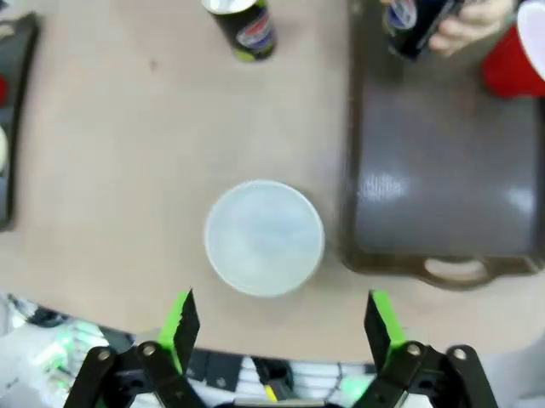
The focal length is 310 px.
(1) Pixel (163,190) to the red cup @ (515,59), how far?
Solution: 41.2 centimeters
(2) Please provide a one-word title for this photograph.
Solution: Tabletop
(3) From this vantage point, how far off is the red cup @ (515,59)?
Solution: 20.6 centimeters
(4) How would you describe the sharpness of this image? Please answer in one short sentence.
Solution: The image is somewhat soft and blurry, with little fine detail.
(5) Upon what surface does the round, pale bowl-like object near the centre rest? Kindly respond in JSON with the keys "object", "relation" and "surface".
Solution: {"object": "round pale bowl-like object", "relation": "on", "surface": "beige table"}
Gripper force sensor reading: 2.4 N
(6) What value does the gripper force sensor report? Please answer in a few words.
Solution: 2.4 N
